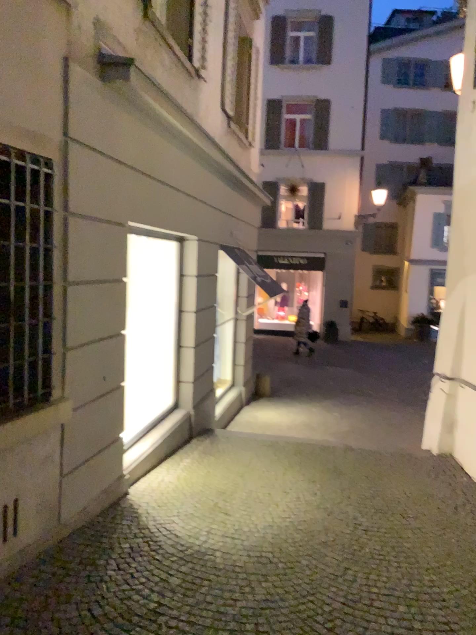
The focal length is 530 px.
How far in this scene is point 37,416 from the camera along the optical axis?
9.44ft

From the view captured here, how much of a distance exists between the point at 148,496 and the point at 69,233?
2.17 m

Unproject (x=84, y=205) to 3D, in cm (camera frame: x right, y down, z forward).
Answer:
(-92, -63, 320)

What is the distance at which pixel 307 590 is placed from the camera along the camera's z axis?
2.98 m

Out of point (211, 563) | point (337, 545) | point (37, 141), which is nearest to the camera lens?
point (37, 141)

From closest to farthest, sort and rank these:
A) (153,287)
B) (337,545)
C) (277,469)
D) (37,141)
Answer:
(37,141) → (337,545) → (153,287) → (277,469)

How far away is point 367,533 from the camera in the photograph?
12.4 feet

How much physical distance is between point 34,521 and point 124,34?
319cm

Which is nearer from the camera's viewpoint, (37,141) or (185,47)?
(37,141)

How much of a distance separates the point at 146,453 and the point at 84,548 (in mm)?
1550

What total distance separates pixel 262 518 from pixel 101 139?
9.48ft

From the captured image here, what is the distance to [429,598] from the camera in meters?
2.97

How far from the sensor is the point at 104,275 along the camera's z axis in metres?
3.54

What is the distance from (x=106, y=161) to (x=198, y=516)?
2.57 meters

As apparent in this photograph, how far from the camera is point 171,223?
15.5 feet

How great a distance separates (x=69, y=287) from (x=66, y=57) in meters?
1.30

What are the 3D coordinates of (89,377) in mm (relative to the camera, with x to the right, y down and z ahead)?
(-960, 432, 3432)

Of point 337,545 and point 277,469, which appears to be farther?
point 277,469

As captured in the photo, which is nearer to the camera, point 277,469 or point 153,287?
point 153,287

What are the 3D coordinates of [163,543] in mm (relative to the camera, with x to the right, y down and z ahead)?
(-472, 1494, 3393)

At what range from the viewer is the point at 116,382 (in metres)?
3.83

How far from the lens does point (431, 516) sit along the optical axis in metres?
4.14

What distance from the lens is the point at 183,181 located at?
4941mm
